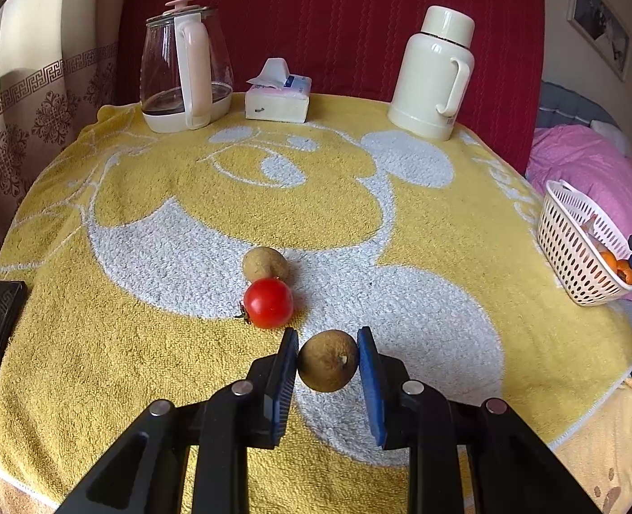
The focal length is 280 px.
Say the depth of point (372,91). 832 mm
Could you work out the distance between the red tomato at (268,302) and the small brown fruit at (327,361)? 53 mm
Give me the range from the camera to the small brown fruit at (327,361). 108 mm
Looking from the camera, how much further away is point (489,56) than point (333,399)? 590 mm
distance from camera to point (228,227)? 215 mm
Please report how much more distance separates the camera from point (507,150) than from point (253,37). 265 mm
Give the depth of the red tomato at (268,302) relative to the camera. 148 mm
